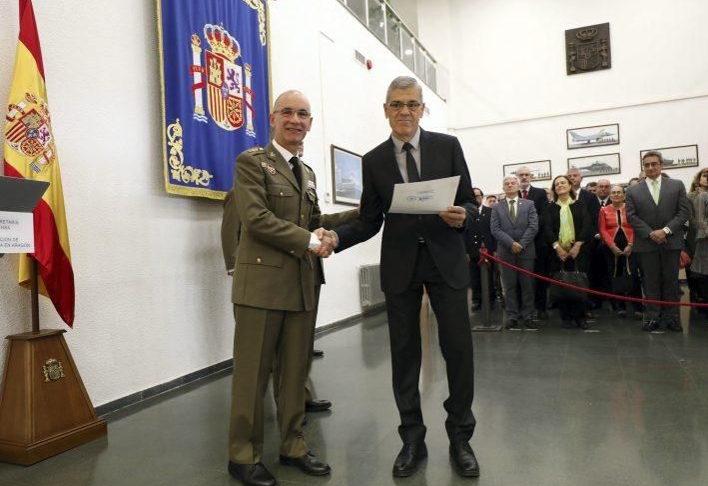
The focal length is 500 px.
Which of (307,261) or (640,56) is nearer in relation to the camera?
(307,261)

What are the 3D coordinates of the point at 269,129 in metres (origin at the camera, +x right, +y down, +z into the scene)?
(-0.77, -1.03, 4.56)

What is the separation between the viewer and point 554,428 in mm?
2448

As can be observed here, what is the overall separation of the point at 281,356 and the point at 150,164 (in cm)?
195

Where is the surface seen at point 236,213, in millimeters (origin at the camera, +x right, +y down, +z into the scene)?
(-799, -200, 3428)

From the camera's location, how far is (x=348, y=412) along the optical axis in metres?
2.86

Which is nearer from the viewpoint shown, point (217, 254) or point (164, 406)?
point (164, 406)

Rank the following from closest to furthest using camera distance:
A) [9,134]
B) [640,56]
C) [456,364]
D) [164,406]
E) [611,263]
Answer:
1. [456,364]
2. [9,134]
3. [164,406]
4. [611,263]
5. [640,56]

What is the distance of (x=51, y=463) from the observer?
237cm

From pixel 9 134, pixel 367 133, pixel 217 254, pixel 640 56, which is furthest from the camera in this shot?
pixel 640 56

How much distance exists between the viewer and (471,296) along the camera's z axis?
7.60m

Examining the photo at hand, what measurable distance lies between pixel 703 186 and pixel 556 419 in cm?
410

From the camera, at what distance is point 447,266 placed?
80.6 inches

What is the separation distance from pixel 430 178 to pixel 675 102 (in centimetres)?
1003

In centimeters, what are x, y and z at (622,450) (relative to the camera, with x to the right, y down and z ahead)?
(117, 91, 216)

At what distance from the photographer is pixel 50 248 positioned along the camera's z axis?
2.55m

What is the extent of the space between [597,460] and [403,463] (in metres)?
0.82

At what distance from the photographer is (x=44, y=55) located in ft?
9.21

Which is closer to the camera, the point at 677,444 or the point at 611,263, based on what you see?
the point at 677,444

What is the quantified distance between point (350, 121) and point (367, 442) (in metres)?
4.97

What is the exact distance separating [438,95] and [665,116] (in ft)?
15.0

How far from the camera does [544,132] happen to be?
1077 centimetres

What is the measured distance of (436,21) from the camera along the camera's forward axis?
1165 cm
